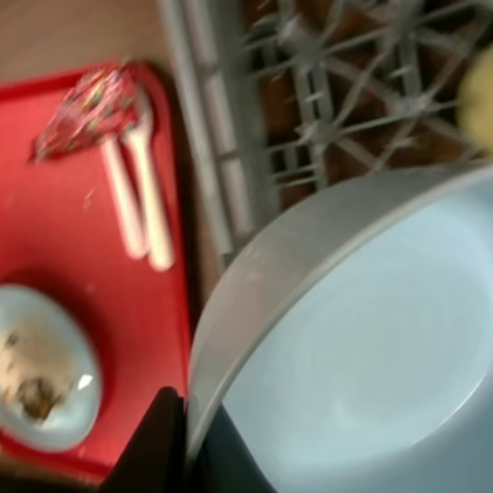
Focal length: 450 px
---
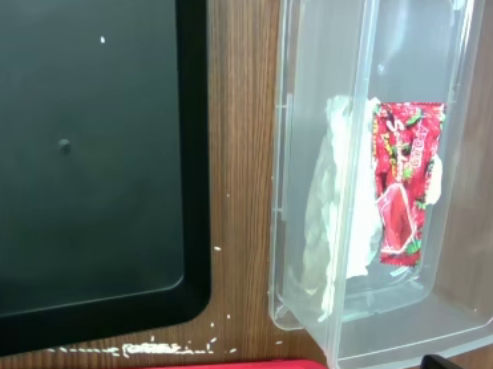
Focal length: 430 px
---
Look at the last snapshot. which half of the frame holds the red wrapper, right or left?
Right
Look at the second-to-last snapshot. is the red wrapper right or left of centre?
Left
